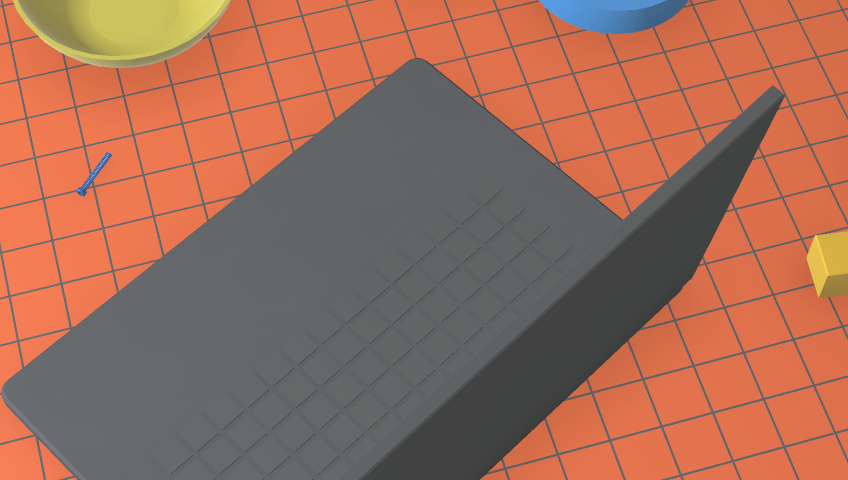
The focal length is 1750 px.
- What is the direct line distance between the bolt at pixel (93, 175) and the laptop at pixel (376, 304)? Measure in m. Digits only.
= 0.20
- What is the distance between the camera and the laptop at pixel (376, 304)? Measure in m. Digits only.
= 1.01
- Distance between point (620, 358) and point (73, 134) please
Measure in m. Digits only.
= 0.37
- Estimate the camera's range to the bolt at pixel (93, 175). Measure in m. Digits only.
= 1.07
- Point (841, 308) is how far from point (110, 444)? Measure in m. Digits only.
= 0.43
- dist point (302, 179) to point (555, 167)? Measure in m. Digits only.
= 0.15
